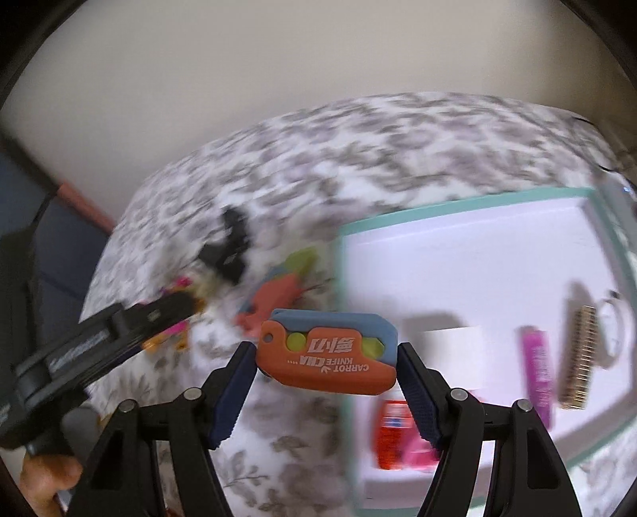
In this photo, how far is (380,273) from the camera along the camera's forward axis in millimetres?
203

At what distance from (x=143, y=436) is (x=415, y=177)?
0.287 metres

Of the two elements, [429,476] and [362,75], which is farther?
[362,75]

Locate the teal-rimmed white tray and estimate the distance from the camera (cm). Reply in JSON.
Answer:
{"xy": [458, 217], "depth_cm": 18.6}

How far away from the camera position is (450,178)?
0.702 feet

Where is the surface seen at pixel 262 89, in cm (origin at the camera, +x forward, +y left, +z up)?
(37.5, 12.4, 38.8)

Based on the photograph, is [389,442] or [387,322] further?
[389,442]

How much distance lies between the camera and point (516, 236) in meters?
0.167

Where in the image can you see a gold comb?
(579, 358)

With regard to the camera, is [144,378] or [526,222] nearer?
[526,222]

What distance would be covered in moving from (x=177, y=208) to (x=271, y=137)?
0.740ft

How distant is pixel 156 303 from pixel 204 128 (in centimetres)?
57.3

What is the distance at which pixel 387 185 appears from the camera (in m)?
0.239

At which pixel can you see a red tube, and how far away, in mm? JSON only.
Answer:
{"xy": [392, 434], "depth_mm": 132}

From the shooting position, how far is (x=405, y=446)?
11.5 cm

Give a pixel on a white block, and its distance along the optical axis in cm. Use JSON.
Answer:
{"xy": [454, 344], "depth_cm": 13.5}

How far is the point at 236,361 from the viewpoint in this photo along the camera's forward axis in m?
0.094

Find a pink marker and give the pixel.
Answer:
[538,370]

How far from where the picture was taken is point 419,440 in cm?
11.1

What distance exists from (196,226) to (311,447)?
336 millimetres

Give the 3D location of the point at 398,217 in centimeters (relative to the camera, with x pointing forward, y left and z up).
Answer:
(19.2, -6.2, 5.2)

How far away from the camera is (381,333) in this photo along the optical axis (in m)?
0.106
